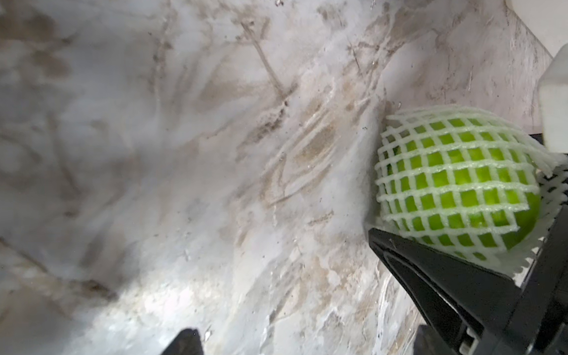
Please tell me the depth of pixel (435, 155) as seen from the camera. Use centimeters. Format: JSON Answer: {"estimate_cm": 15.3}
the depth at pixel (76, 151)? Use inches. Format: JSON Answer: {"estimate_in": 3.8}
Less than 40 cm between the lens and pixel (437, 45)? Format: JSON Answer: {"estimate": true}
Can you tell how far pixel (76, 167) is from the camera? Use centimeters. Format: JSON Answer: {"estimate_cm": 9.8}
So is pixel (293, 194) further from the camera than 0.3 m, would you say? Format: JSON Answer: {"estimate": false}
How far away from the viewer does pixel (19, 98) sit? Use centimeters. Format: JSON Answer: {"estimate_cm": 8.7}
